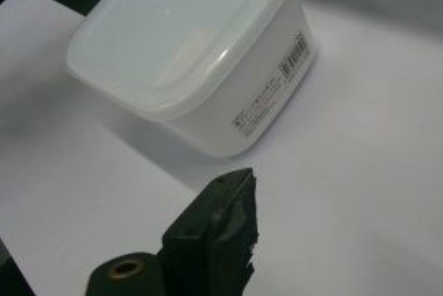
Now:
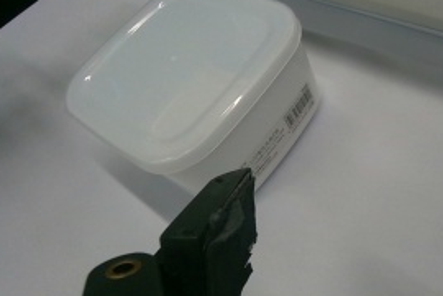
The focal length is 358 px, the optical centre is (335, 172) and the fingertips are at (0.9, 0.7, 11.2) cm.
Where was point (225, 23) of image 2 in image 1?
out of view
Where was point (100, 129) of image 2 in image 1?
[99, 82]
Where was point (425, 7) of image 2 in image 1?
out of view
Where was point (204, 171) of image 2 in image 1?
[200, 118]
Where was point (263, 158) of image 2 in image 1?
[260, 107]
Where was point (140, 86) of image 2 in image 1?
[135, 41]
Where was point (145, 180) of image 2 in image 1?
[146, 137]
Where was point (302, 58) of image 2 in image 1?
[295, 8]
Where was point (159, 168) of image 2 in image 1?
[156, 115]
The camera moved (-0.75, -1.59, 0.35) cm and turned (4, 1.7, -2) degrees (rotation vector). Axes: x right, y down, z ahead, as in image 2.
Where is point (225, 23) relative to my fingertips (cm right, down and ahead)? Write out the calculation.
Match in image 1: out of view, so can't triangulate
Estimated depth: about 19.8 cm
Right of the camera = (x - centre x) * depth / focal length = (225 - 335) * 19.8 / 358 = -6.1 cm
Down from the camera = (y - centre y) * depth / focal length = (23 - 172) * 19.8 / 358 = -8.2 cm
Offset = (right, down, depth) - fingertips = (-6.1, -8.2, 19.8) - (0.9, 0.7, 11.2) = (-7.0, -8.9, 8.6) cm
Is that point where the fingertips would close? no
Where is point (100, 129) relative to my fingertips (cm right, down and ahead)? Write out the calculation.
Match in image 1: (99, 82)
Lens distortion: small
Corrected for the turn = (99, 82) rotated by (-4, -1.7, 2) degrees = (90, 98)
Shift in y = 98 - 129 = -31 px
Pixels from centre = 98 - 172 = -74 px
Depth = (focal length * move down - pixels from centre * move ahead) / shift = (358 * (-1.59) - (-74) * 0.35) / (-31) = (-569.22 - (-25.9)) / (-31) = -543.32 / (-31) = 17.5 cm
Right of the camera = (x - centre x) * depth / focal length = (100 - 335) * 17.5 / 358 = -11.5 cm
Down from the camera = (y - centre y) * depth / focal length = (129 - 172) * 17.5 / 358 = -2.1 cm
Offset = (right, down, depth) - fingertips = (-11.5, -2.1, 17.5) - (0.9, 0.7, 11.2) = (-12.4, -2.8, 6.3) cm
Is that point where the fingertips would close? no
